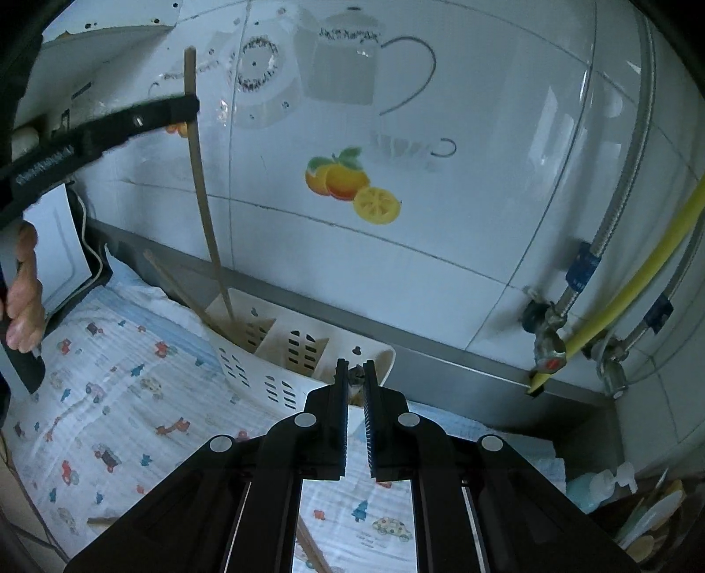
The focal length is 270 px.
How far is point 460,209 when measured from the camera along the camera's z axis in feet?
0.736

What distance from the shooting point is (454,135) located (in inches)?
7.31

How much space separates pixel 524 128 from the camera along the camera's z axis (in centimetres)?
15.9

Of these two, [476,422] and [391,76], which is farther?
[476,422]

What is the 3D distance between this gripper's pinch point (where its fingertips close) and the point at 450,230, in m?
0.177

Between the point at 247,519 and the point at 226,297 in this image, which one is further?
the point at 226,297

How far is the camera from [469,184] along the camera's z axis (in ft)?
0.682

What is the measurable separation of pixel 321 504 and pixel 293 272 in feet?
0.936

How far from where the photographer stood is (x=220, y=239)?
0.332 metres

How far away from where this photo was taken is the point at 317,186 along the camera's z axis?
251 millimetres

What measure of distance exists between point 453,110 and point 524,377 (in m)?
0.327

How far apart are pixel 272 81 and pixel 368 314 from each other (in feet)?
0.938

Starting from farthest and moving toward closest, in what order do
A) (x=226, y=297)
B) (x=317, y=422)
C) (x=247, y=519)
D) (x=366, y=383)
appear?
(x=226, y=297) → (x=366, y=383) → (x=317, y=422) → (x=247, y=519)

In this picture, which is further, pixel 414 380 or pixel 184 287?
pixel 184 287

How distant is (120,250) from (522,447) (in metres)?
0.815

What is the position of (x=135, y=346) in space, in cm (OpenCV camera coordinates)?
(-36.2, 7.7, 34.3)

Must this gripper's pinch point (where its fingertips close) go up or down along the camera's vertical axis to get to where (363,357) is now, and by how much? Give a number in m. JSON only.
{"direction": "down", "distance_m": 0.025}

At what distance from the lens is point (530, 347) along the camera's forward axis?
0.938 feet

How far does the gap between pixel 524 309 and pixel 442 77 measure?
24.9 cm

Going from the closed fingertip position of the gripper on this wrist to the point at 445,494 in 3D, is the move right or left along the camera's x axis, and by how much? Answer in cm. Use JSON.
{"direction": "right", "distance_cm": 2.0}

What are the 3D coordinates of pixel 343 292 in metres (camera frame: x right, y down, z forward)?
(-0.009, -0.008, 0.323)

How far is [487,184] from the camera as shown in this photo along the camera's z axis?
0.201 metres

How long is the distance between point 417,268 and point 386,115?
0.155m

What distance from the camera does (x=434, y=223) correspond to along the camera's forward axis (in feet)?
0.789

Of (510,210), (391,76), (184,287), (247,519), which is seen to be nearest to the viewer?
(247,519)

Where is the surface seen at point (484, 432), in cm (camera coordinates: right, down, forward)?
(20.7, 20.6, 34.9)

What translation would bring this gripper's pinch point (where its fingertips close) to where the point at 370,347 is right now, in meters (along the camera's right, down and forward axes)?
(0.018, 0.012, 0.146)
